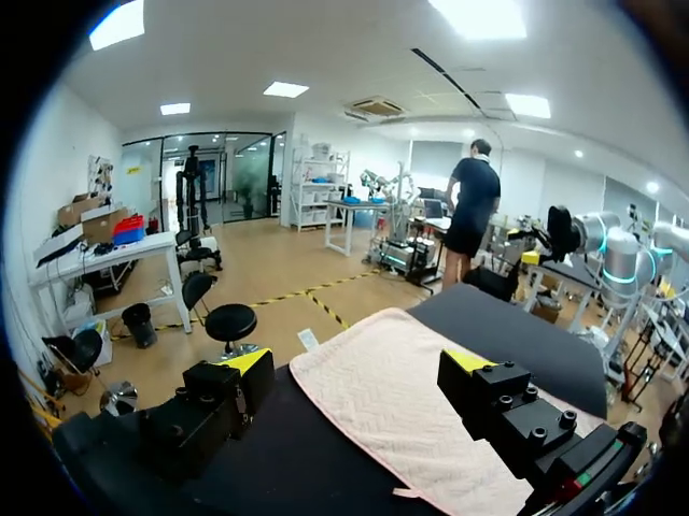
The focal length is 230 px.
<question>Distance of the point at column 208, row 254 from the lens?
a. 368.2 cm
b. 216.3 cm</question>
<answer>b.</answer>
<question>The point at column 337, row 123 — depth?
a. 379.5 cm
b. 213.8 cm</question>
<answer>a.</answer>
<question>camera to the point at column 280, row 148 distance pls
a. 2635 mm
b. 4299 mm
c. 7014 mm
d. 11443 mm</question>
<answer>b.</answer>
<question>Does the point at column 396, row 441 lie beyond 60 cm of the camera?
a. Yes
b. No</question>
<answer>b.</answer>
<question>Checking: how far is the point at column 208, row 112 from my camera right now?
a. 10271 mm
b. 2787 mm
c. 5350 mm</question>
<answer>b.</answer>
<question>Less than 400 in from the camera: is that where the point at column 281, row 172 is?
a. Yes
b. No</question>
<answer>a.</answer>
